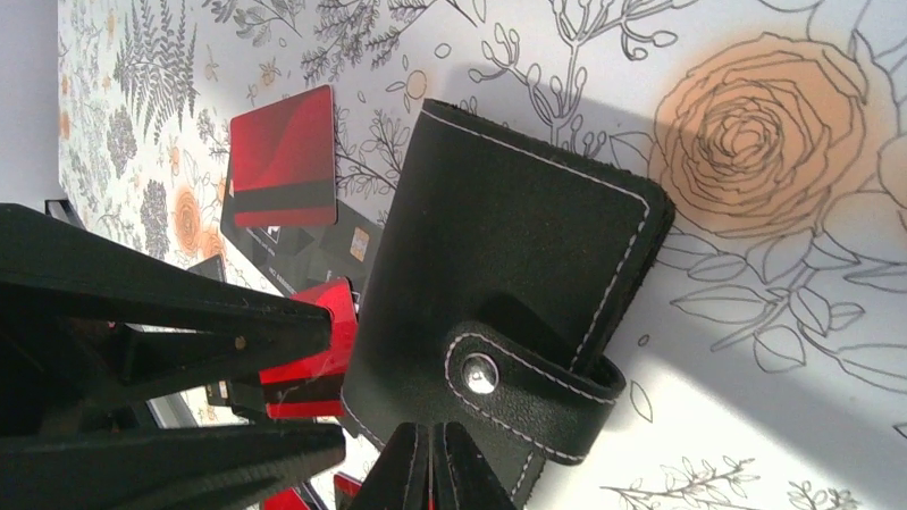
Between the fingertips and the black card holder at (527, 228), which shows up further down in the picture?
the fingertips
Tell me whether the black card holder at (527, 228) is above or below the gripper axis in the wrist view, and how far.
up: 1.3 inches
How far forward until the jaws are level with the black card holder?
1.4 inches
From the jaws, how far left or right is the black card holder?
right: 0.8 inches
